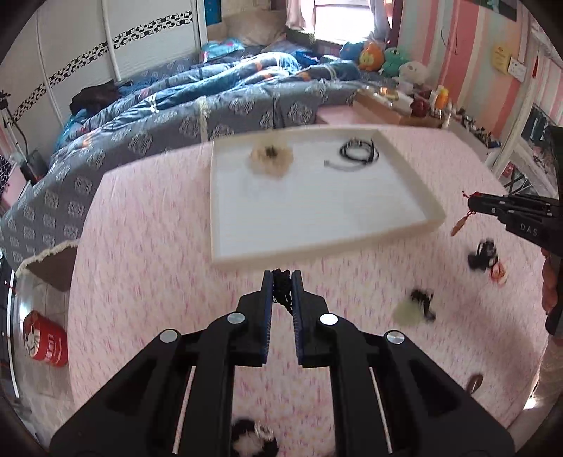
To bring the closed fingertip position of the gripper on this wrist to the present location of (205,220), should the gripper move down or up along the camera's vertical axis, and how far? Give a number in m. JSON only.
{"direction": "up", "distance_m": 0.039}

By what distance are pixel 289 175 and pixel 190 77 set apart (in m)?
1.27

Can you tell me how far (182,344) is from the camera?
0.200 feet

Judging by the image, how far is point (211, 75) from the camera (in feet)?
3.58

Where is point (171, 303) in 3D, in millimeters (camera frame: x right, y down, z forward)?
(-127, 91, 216)

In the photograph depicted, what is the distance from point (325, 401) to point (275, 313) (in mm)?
111

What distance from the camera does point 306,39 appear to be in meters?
1.44

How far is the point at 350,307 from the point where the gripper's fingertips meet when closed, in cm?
13.1

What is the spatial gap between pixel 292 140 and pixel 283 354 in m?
0.34

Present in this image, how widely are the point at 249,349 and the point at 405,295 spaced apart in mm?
233

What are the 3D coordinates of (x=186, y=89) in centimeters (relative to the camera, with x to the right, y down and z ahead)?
(-54.8, -78.0, 99.1)

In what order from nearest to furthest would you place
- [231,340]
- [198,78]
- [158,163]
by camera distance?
[231,340] → [158,163] → [198,78]

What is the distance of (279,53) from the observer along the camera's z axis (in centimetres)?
110.9

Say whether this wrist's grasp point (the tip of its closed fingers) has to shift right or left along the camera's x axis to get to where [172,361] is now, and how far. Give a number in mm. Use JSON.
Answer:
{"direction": "left", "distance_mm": 33}

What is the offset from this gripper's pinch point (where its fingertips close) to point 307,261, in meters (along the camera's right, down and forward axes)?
(0.031, 0.009, 0.123)

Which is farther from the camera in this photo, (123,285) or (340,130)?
(340,130)

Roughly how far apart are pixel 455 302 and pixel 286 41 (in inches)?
95.51

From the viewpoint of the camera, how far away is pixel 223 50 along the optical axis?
5.046ft

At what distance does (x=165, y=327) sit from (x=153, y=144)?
58.3 cm

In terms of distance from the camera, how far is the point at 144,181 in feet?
1.11

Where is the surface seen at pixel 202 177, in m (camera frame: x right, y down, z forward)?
(-0.131, -0.078, 0.339)

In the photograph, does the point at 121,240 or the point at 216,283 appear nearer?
the point at 216,283

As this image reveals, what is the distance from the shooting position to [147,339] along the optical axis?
0.611ft

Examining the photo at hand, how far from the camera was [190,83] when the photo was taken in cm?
106.3

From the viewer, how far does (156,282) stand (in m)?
0.23

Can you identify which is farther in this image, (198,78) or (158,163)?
(198,78)

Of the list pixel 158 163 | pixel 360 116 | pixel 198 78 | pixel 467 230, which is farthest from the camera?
pixel 198 78
